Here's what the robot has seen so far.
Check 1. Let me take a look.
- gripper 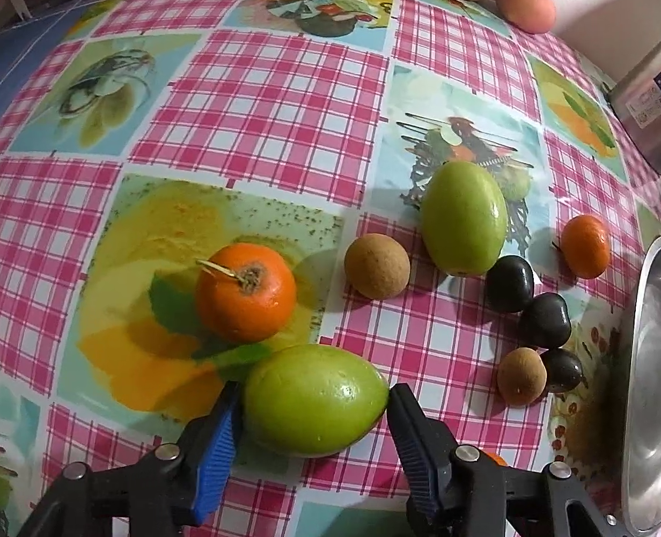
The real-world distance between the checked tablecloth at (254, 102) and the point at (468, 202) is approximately 4.8 in.
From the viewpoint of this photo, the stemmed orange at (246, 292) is 4.0 in away.
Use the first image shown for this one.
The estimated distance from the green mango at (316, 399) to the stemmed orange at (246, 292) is 1.6 in.
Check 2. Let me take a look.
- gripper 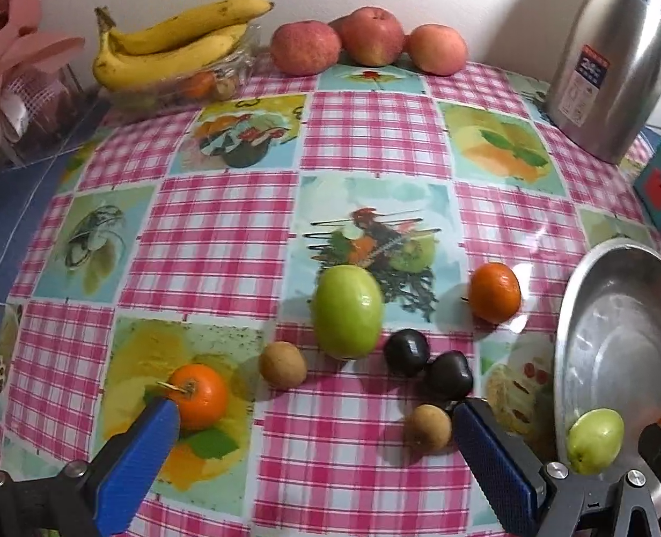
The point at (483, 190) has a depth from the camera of 9.5 in.
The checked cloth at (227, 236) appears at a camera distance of 9.0 in.
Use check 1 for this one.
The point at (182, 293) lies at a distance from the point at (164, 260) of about 0.7 in.
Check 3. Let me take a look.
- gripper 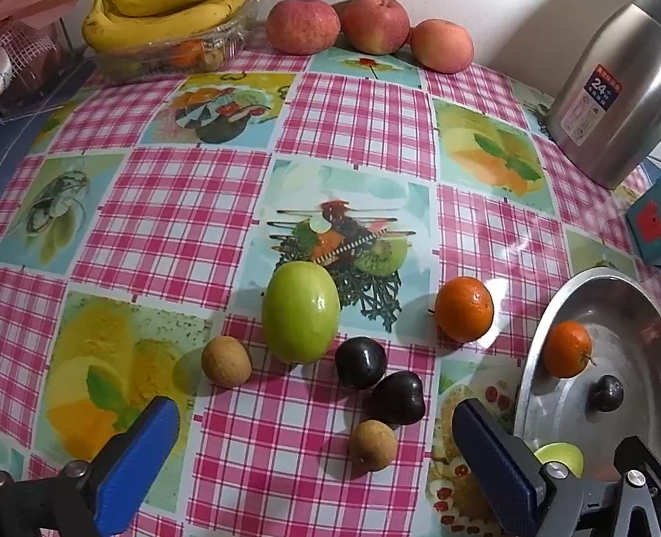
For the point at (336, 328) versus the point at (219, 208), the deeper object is the point at (219, 208).
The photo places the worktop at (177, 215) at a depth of 8.1 in.
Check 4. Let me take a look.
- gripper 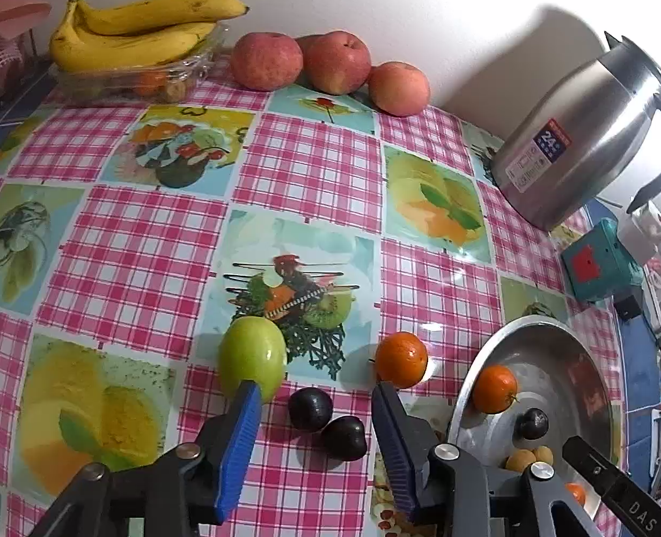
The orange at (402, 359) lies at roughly 7.5 in from the camera.
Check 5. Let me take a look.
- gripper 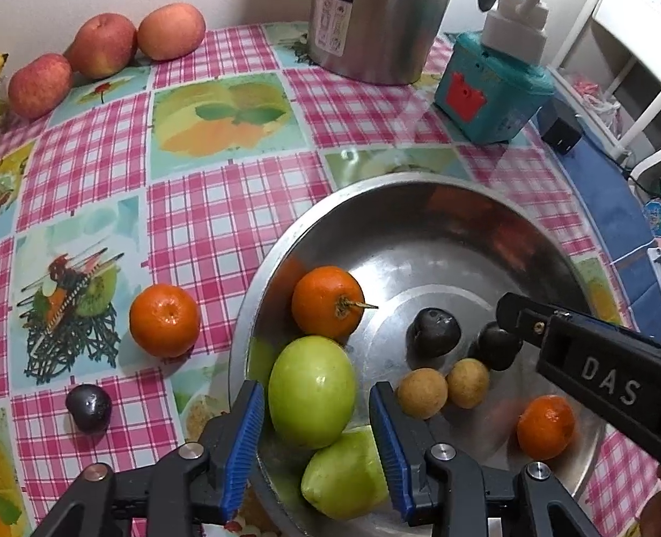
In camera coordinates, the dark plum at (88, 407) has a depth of 4.7 in.
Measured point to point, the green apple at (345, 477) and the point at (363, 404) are 1.9 in apart.
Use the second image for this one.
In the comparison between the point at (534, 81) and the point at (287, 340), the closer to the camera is the point at (287, 340).
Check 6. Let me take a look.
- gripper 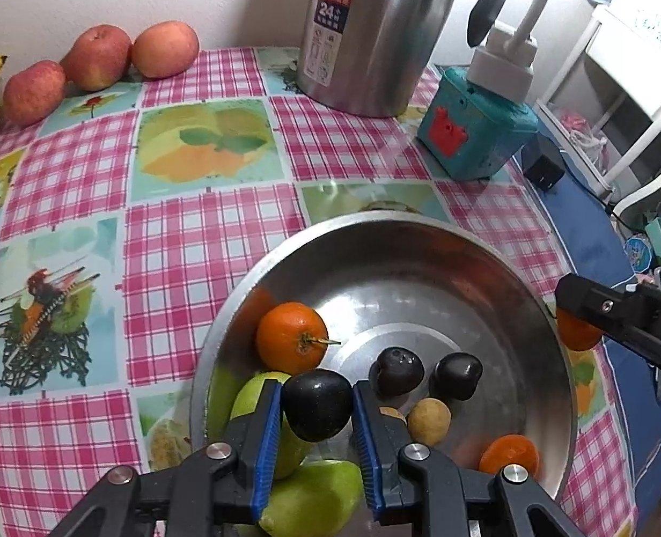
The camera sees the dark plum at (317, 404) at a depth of 3.9 in.
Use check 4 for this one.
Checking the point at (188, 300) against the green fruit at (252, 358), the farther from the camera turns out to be the point at (188, 300).
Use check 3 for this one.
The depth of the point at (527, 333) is 7.5 in.
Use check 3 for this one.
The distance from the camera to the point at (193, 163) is 8.9 in.
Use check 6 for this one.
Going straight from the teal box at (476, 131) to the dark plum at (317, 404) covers 9.3 in.
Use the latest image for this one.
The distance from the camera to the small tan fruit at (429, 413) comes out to 6.1 in.
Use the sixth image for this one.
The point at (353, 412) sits 4.2 in from the camera.
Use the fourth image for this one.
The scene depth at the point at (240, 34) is 12.7 in.
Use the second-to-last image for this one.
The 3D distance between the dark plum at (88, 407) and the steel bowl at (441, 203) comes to 9.0 in.
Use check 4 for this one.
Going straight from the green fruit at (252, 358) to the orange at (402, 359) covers 3.5 in.
